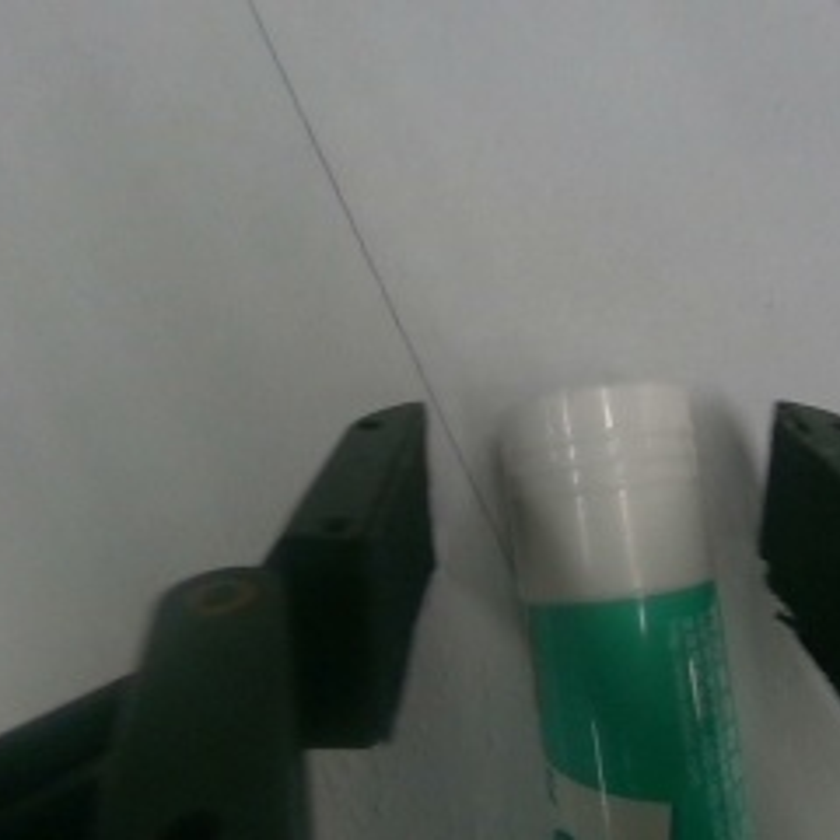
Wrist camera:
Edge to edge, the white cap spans 0.9 in.
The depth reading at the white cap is 3.4 in.
